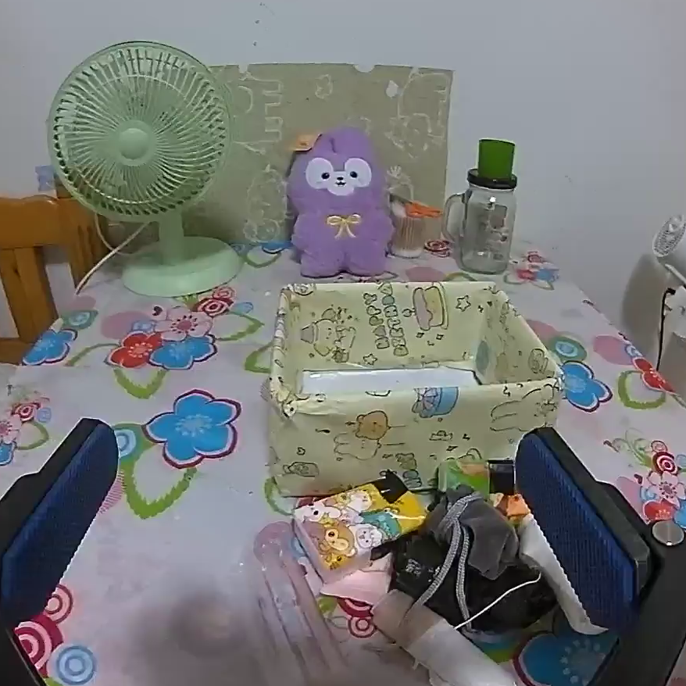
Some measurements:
The purple plush is roughly 13 centimetres across.
Of the yellow-green paper-covered box and the green lid, the camera is closer to the yellow-green paper-covered box.
